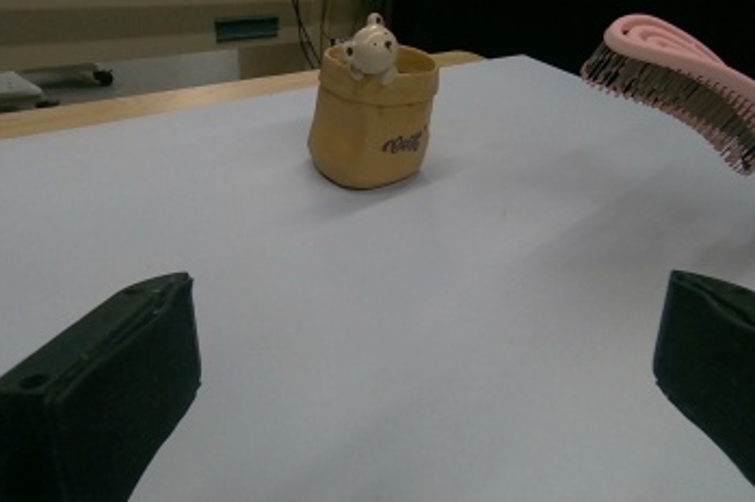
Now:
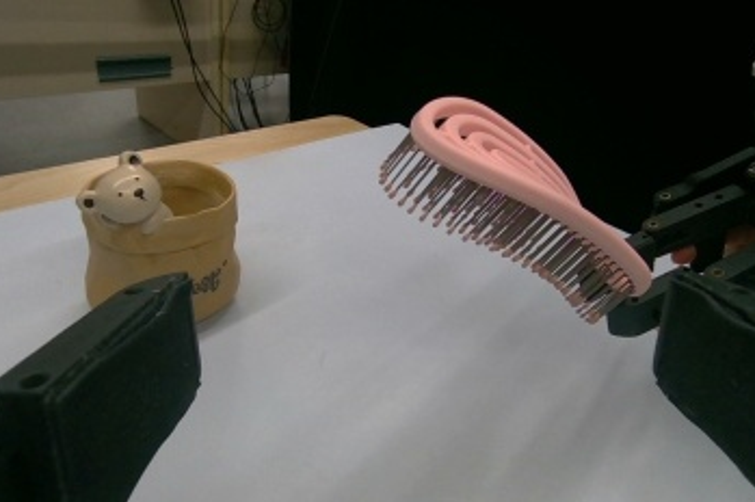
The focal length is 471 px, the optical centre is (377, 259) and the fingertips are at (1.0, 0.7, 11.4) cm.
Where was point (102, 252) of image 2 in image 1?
[340, 105]
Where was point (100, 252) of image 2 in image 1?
[337, 106]
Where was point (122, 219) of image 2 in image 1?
[368, 69]
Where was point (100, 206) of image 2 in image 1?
[356, 55]
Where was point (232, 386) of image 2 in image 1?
[421, 234]
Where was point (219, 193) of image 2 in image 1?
[418, 71]
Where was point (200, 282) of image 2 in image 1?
[407, 140]
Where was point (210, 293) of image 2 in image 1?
[412, 152]
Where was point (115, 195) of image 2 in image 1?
[371, 45]
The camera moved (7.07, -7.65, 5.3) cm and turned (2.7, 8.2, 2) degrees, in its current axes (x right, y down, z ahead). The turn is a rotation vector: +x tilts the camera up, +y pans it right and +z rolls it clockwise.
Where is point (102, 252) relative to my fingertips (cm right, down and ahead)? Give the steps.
Match in image 1: (340, 105)
Lens distortion: small
Without the rotation = (340, 105) rotated by (-2.7, -8.2, -2) degrees = (267, 129)
Shift in x = 267 - 102 = 165 px
Pixels from centre = 267 - 377 = -110 px
Depth = (focal length · move right - pixels from centre · move ahead) / shift = (471 · 7.07 - (-110) · 5.3) / 165 = (3329.97 - (-583)) / 165 = 3912.97 / 165 = 23.7 cm
Right of the camera = (x - centre x) · depth / focal length = (102 - 377) · 23.7 / 471 = -13.8 cm
Down from the camera = (y - centre y) · depth / focal length = (252 - 259) · 23.7 / 471 = -0.4 cm
Offset = (right, down, depth) - fingertips = (-13.8, -0.4, 23.7) - (1.0, 0.7, 11.4) = (-14.8, -1.1, 12.3) cm
Between the fingers? no
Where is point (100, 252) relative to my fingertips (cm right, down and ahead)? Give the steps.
Match in image 1: (337, 106)
Lens distortion: small
Without the rotation = (337, 106) rotated by (-2.7, -8.2, -2) degrees = (264, 130)
Shift in x = 264 - 100 = 164 px
Pixels from centre = 264 - 377 = -113 px
Depth = (focal length · move right - pixels from centre · move ahead) / shift = (471 · 7.07 - (-113) · 5.3) / 164 = (3329.97 - (-598.9)) / 164 = 3928.87 / 164 = 24.0 cm
Right of the camera = (x - centre x) · depth / focal length = (100 - 377) · 24.0 / 471 = -14.1 cm
Down from the camera = (y - centre y) · depth / focal length = (252 - 259) · 24.0 / 471 = -0.4 cm
Offset = (right, down, depth) - fingertips = (-14.1, -0.4, 24.0) - (1.0, 0.7, 11.4) = (-15.1, -1.1, 12.6) cm
Between the fingers? no
